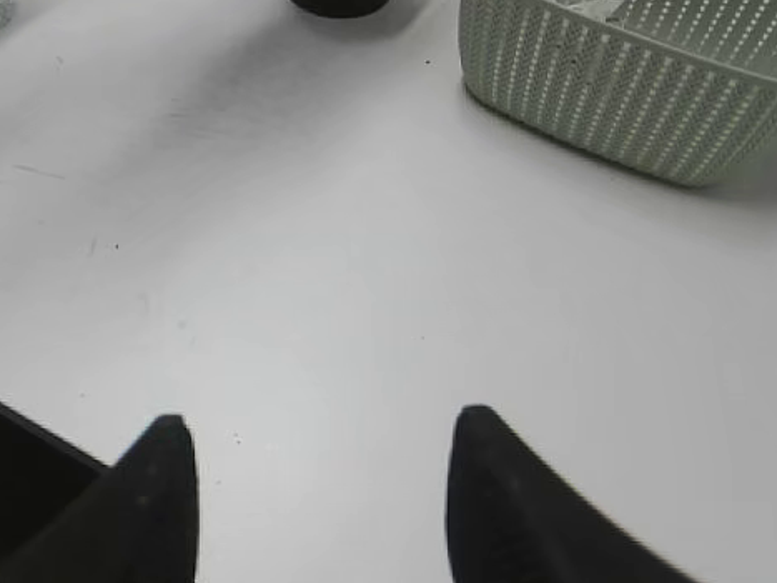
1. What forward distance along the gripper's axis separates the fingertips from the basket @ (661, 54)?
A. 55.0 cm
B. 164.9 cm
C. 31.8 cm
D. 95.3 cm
C
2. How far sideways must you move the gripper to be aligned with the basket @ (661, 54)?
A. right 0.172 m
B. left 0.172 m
A
